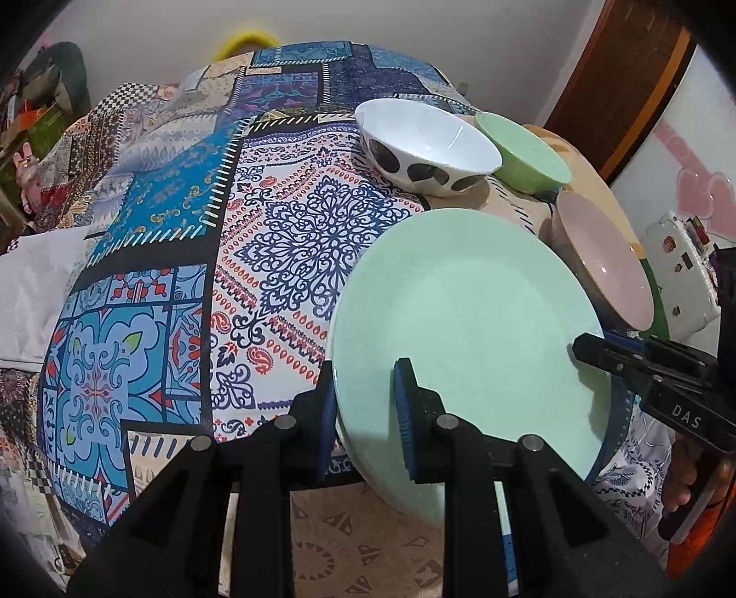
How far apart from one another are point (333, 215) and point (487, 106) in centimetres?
208.3

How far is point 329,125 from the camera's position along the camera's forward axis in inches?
10.50

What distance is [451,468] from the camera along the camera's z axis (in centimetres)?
6.3

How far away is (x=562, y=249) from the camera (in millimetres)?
189

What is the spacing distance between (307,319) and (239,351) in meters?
0.05

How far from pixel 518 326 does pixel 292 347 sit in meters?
0.14

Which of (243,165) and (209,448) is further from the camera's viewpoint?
(243,165)

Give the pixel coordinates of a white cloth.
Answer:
(32, 295)

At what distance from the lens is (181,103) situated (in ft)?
1.32

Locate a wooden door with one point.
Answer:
[635,83]

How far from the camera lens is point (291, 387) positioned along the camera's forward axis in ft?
0.50

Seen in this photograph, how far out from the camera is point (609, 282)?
23.1cm

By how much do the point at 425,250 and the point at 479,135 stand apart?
196 mm

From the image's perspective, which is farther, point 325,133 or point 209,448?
point 325,133

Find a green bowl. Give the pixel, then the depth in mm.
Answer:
(525, 152), 318 mm

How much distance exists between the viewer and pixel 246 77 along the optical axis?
0.46m

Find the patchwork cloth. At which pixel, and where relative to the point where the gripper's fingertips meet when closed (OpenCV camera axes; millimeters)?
(161, 276), offset (-155, -50, 40)

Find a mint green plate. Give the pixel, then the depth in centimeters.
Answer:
(460, 322), 14.7 centimeters

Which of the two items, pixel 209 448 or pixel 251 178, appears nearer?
pixel 209 448

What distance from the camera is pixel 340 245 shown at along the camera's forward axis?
195 millimetres

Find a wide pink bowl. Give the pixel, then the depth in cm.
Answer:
(603, 258), 23.9 cm

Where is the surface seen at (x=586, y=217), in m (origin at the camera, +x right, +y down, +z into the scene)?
(0.241, -0.089, 0.236)

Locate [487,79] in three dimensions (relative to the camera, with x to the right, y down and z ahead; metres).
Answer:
(0.793, -1.455, 1.341)
